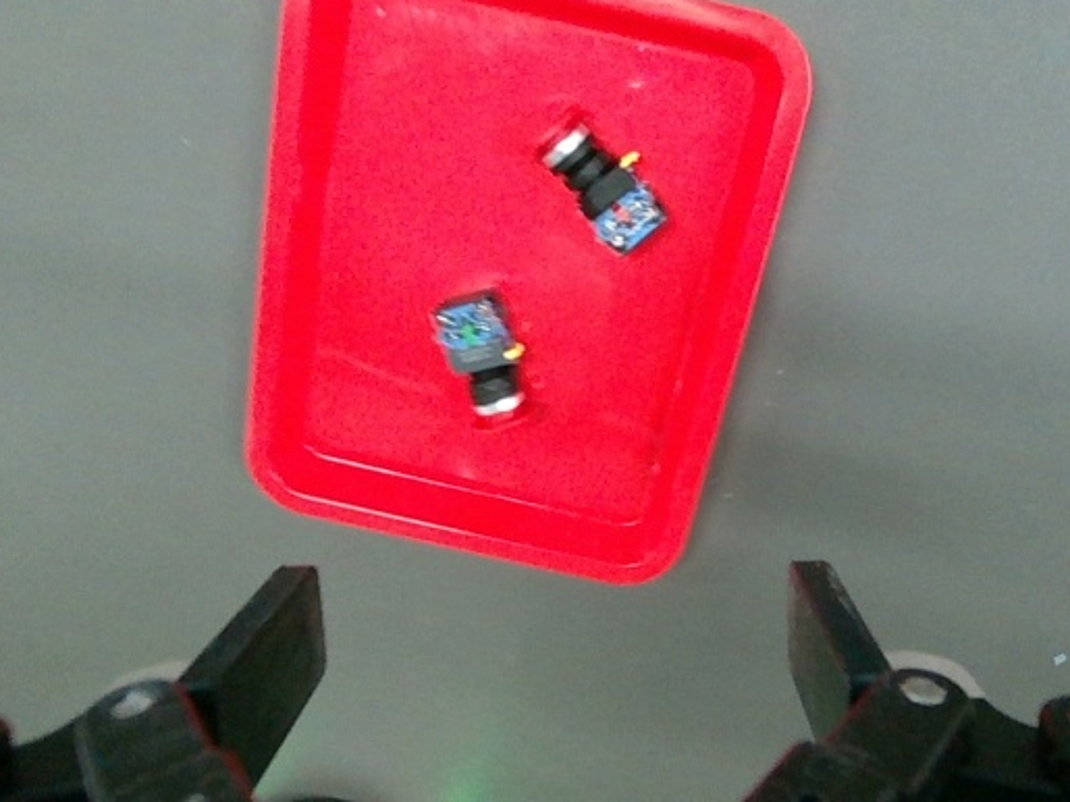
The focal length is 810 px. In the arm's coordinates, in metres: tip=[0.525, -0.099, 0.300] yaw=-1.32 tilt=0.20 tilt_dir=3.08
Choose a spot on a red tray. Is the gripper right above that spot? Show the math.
Red tray: at (433, 59)
Going straight down, the gripper lands at: (622, 275)
Error right in the picture ≈ -0.099 m
Error up in the picture ≈ 0.120 m
Picture right, in the arm's axes = (cos(yaw), sin(yaw)) = (cos(-1.32), sin(-1.32)) = (0.248, -0.969)
Picture up, in the arm's axes = (-sin(yaw), cos(yaw)) = (0.969, 0.248)
Move = error right × picture right + error up × picture up = -0.099 × (0.248, -0.969) + 0.120 × (0.969, 0.248) = (0.092, 0.126) m
New position = tip + move = (0.525, -0.099) + (0.092, 0.126) = (0.617, 0.027) m
Length of the move = √(0.092² + 0.126²) = 0.156 m
Lined up (within 0.02 m)? 0.156 ≥ 0.02, so no
